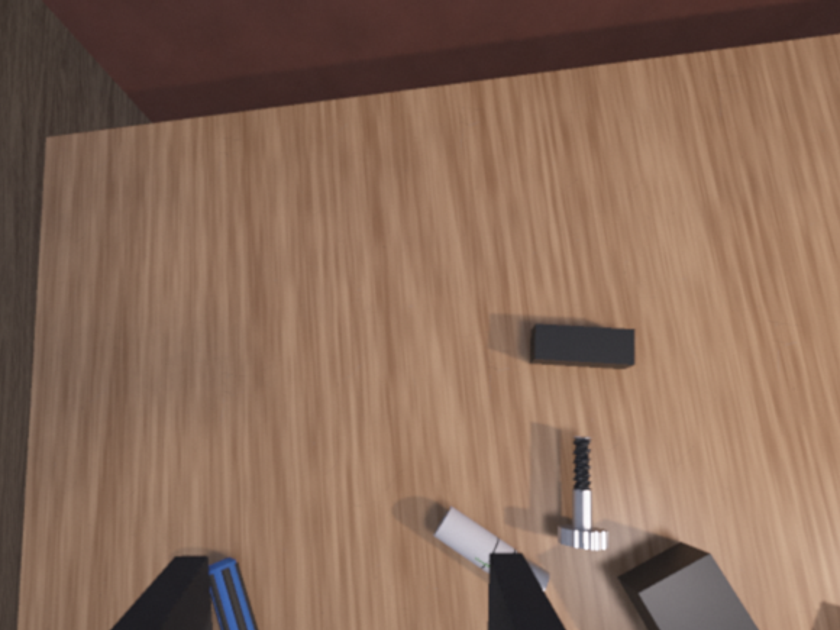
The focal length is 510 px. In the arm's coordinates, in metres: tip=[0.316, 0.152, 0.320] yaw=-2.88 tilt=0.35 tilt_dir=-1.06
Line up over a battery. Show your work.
Battery: at (477, 542)
Going straight down, the gripper lands at: (412, 493)
Gap right in the image ≈ 0.039 m
Gap up in the image ≈ -0.027 m
Image right, in the arm's axes = (cos(yaw), sin(yaw)) = (cos(-2.88), sin(-2.88)) = (-0.966, -0.259)
Image up, in the arm's axes = (-sin(yaw), cos(yaw)) = (0.259, -0.966)
Move = gap right · image right + gap up · image up = 0.039 · (-0.966, -0.259) + (-0.027) · (0.259, -0.966) = (-0.045, 0.016) m
Target = tip + move = (0.316, 0.152) + (-0.045, 0.016) = (0.271, 0.168) m
Length of the move = √((-0.045)² + 0.016²) = 0.048 m
Lined up already (within 0.02 m)? 0.048 ≥ 0.02, so no
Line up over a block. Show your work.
Block: at (582, 346)
Going straight down, the gripper lands at: (412, 493)
Gap right in the image ≈ 0.111 m
Gap up in the image ≈ 0.090 m
Image right, in the arm's axes = (cos(yaw), sin(yaw)) = (cos(-2.88), sin(-2.88)) = (-0.966, -0.259)
Image up, in the arm's axes = (-sin(yaw), cos(yaw)) = (0.259, -0.966)
Move = gap right · image right + gap up · image up = 0.111 · (-0.966, -0.259) + 0.090 · (0.259, -0.966) = (-0.084, -0.116) m
Target = tip + move = (0.316, 0.152) + (-0.084, -0.116) = (0.232, 0.036) m
Length of the move = √((-0.084)² + (-0.116)²) = 0.143 m
Lined up already (within 0.02 m)? 0.143 ≥ 0.02, so no
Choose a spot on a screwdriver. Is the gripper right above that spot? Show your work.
Screwdriver: at (236, 622)
Going straight down, the gripper lands at: (412, 493)
Gap right in the image ≈ -0.108 m
Gap up in the image ≈ -0.074 m
Image right, in the arm's axes = (cos(yaw), sin(yaw)) = (cos(-2.88), sin(-2.88)) = (-0.966, -0.259)
Image up, in the arm's axes = (-sin(yaw), cos(yaw)) = (0.259, -0.966)
Move = gap right · image right + gap up · image up = -0.108 · (-0.966, -0.259) + (-0.074) · (0.259, -0.966) = (0.085, 0.099) m
Target = tip + move = (0.316, 0.152) + (0.085, 0.099) = (0.401, 0.251) m
Length of the move = √(0.085² + 0.099²) = 0.130 m
Lined up (within 0.02 m)? 0.130 ≥ 0.02, so no
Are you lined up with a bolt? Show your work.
Bolt: at (582, 506)
Going straight down, the gripper lands at: (412, 493)
Gap right in the image ≈ 0.103 m
Gap up in the image ≈ -0.006 m
Image right, in the arm's axes = (cos(yaw), sin(yaw)) = (cos(-2.88), sin(-2.88)) = (-0.966, -0.259)
Image up, in the arm's axes = (-sin(yaw), cos(yaw)) = (0.259, -0.966)
Move = gap right · image right + gap up · image up = 0.103 · (-0.966, -0.259) + (-0.006) · (0.259, -0.966) = (-0.101, -0.021) m
Target = tip + move = (0.316, 0.152) + (-0.101, -0.021) = (0.215, 0.131) m
Length of the move = √((-0.101)² + (-0.021)²) = 0.103 m
Lined up (within 0.02 m)? 0.103 ≥ 0.02, so no
